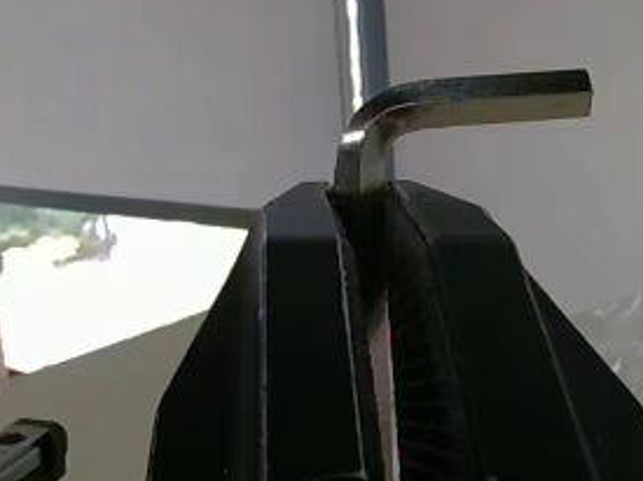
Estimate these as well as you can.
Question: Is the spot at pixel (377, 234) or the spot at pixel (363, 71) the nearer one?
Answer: The spot at pixel (377, 234)

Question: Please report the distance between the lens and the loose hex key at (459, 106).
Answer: 10.1 centimetres

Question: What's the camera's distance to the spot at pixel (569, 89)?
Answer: 10.5 centimetres

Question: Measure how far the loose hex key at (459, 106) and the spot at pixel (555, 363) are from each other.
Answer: 3.9 centimetres

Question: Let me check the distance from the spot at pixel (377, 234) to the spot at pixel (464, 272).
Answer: 2.1 centimetres

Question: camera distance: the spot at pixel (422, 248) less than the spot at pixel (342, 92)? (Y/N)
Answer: Y

